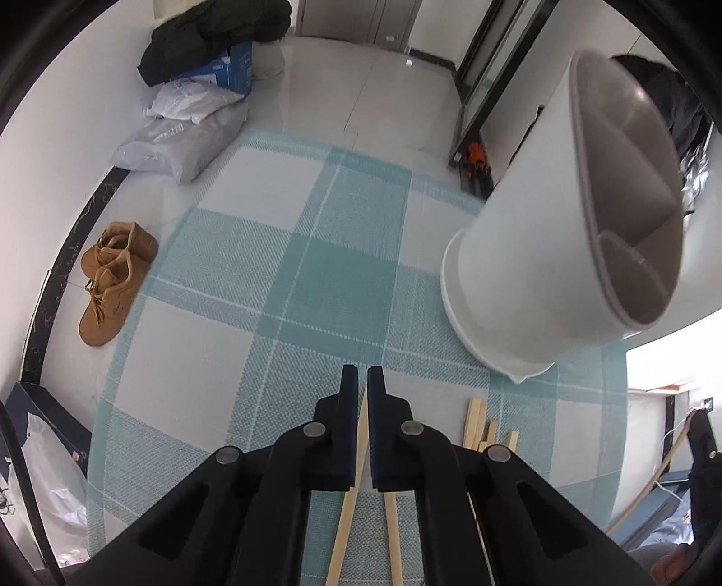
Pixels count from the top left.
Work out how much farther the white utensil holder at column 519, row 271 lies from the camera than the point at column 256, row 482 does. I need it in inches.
1.8 inches
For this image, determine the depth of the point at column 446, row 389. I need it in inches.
6.1 inches
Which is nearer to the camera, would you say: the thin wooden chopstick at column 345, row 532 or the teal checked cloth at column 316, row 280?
the thin wooden chopstick
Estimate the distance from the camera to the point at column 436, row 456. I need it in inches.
2.5 inches
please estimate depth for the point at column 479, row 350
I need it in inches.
5.9 inches
